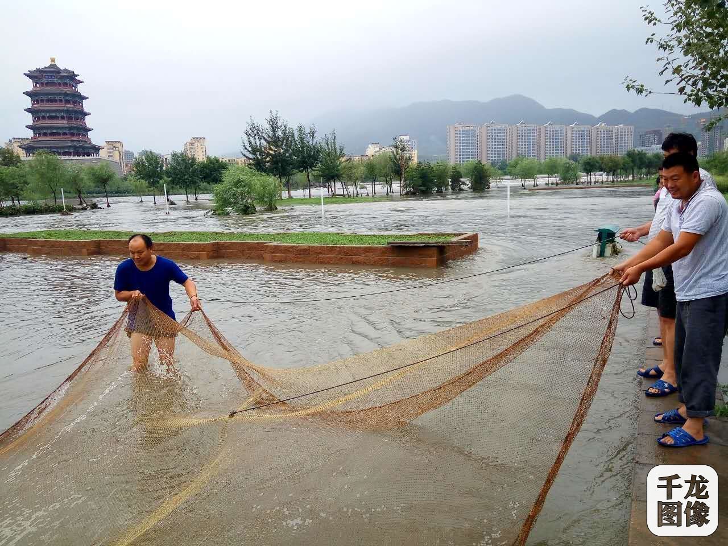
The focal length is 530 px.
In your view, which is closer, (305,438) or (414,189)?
(305,438)

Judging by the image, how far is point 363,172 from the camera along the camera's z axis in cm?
7406

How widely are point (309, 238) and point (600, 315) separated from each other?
11341 mm

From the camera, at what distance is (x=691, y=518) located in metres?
2.44

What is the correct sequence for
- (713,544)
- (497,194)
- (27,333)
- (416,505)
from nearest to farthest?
(713,544)
(416,505)
(27,333)
(497,194)

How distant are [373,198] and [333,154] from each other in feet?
22.4

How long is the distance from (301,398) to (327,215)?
88.2 ft

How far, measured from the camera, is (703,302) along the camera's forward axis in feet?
9.55

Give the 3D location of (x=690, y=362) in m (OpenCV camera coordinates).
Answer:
(1.79, 0.49, 2.94)

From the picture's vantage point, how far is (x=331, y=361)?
224 inches

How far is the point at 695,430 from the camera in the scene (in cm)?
305

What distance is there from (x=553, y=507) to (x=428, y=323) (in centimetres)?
399

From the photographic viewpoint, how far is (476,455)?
11.3ft

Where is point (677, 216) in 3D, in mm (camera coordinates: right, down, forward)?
(1848, -333, 3152)

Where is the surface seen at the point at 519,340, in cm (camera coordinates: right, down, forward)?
(91, 40, 313)

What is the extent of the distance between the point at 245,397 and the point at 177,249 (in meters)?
11.0

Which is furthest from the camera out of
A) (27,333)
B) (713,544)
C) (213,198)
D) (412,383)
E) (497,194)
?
(497,194)

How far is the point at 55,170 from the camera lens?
53.0 m

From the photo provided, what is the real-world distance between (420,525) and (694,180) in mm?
2415

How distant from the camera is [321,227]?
21703 mm

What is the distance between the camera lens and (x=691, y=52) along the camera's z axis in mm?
5242

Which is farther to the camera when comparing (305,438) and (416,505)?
(305,438)

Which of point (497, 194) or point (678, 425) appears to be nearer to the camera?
point (678, 425)
